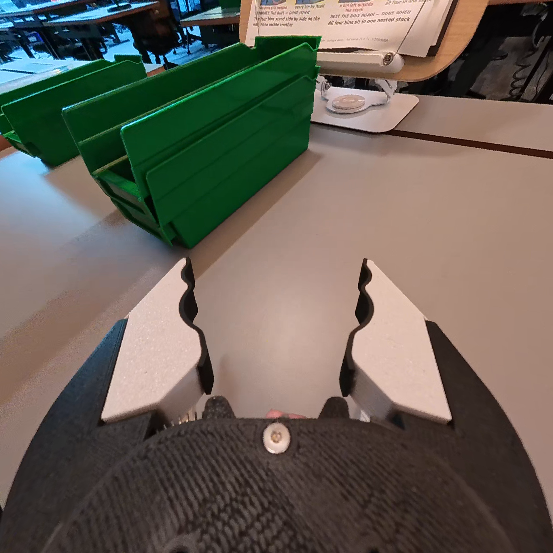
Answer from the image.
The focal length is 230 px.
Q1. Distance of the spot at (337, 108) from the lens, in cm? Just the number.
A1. 44.6

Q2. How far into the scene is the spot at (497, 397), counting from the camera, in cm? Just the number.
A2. 15.9

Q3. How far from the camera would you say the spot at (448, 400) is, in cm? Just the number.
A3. 6.0

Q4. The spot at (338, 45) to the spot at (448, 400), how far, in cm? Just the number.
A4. 42.2

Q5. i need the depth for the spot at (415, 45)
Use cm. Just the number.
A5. 27.3

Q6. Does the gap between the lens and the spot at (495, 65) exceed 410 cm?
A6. no

